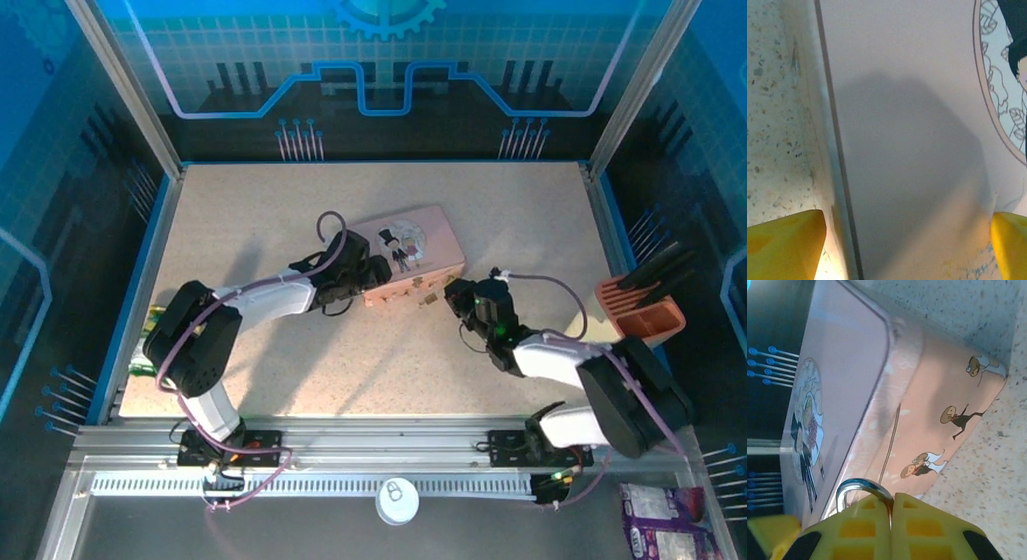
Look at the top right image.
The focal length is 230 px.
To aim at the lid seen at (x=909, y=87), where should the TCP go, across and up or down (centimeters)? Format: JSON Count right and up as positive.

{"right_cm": 0.1, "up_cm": 5.4}

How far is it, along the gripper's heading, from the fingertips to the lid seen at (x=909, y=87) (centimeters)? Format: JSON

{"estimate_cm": 0.7}

